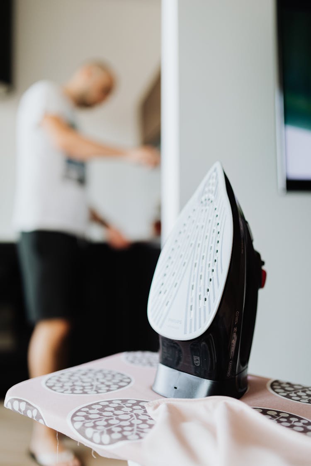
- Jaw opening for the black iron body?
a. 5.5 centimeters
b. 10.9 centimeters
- b
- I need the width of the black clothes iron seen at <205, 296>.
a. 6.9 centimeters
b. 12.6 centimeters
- b
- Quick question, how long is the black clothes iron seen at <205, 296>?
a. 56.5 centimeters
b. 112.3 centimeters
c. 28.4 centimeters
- c
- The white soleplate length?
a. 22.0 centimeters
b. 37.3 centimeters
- a
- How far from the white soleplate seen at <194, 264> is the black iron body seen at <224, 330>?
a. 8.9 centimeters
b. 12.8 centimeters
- a
